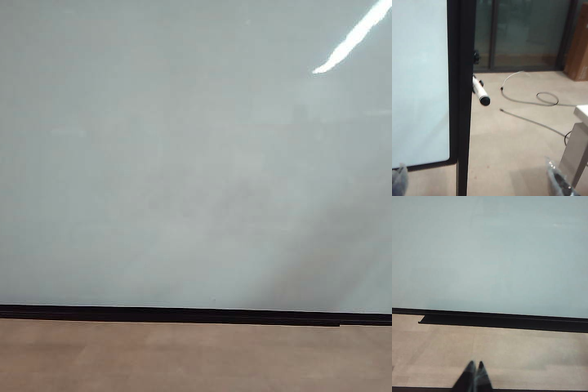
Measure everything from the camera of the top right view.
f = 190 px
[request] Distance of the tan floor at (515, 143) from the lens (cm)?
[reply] 137.6 cm.
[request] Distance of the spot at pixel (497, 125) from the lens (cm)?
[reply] 153.9 cm.
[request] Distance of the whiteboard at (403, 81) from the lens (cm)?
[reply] 27.7 cm.
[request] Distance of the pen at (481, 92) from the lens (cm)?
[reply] 27.8 cm.
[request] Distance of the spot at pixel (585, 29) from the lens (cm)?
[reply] 233.4 cm.
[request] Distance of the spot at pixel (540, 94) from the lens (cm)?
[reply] 213.8 cm.
